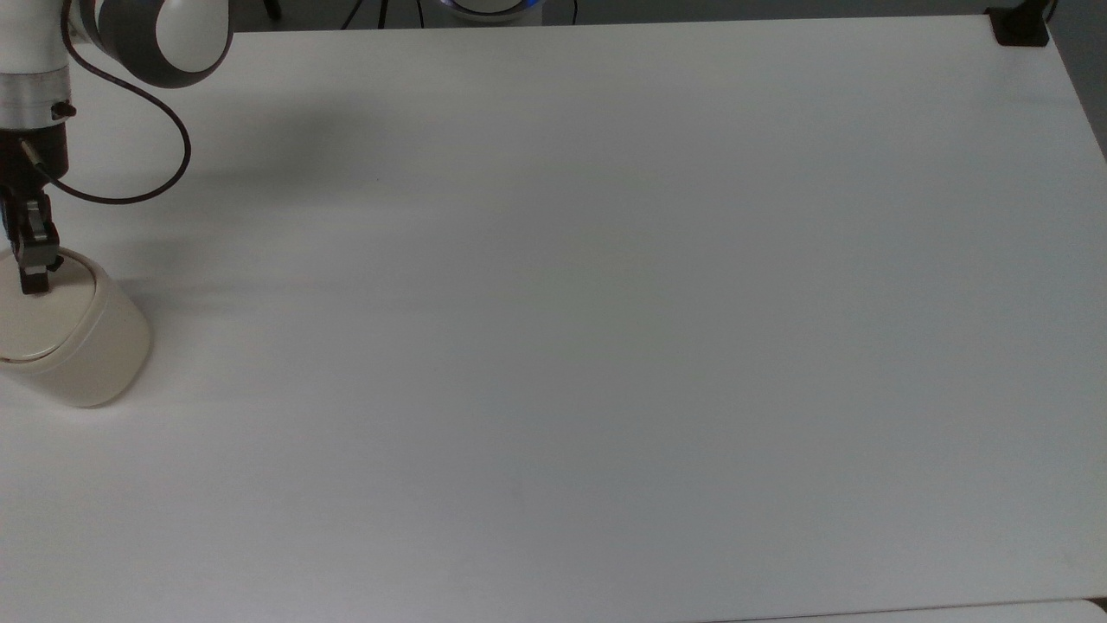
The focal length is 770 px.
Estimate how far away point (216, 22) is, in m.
0.63
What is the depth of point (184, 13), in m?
0.61
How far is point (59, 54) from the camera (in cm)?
63.6
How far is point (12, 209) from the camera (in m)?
0.69
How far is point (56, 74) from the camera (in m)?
0.64
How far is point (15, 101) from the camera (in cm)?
61.9
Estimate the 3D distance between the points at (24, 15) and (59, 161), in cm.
13.2
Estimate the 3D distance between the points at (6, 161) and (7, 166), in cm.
0.5
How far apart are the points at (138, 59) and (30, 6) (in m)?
0.08
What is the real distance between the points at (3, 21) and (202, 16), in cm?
14.1
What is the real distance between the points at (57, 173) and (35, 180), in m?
0.02
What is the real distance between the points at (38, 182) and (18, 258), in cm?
8.4
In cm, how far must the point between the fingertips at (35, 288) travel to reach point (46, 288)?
1.1
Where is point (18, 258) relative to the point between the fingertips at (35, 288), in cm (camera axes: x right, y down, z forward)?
1.8, -2.6, -5.0
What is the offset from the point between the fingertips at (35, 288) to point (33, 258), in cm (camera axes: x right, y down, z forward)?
2.9, -2.6, -4.6
